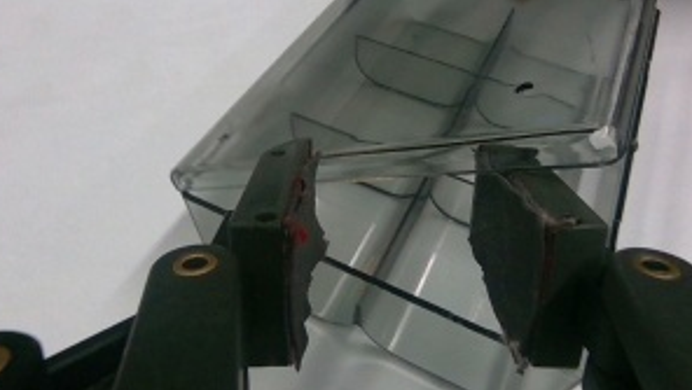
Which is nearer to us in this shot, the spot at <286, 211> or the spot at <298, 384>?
spot at <286, 211>
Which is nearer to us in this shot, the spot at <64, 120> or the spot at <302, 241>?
spot at <302, 241>
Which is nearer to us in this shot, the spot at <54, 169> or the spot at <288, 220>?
spot at <288, 220>
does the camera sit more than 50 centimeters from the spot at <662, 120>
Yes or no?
no
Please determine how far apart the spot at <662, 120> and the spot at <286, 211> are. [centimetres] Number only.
23.2
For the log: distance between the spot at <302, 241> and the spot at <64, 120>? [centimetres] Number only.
20.0
